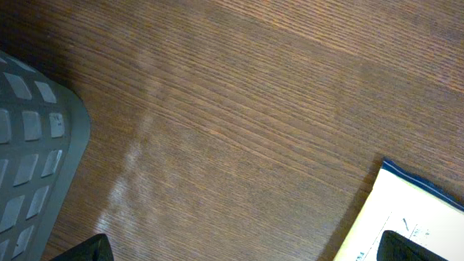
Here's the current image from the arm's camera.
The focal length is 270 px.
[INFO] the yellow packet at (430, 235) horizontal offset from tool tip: 13.6 cm to the right.
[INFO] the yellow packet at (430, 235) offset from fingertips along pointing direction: 8.1 cm.
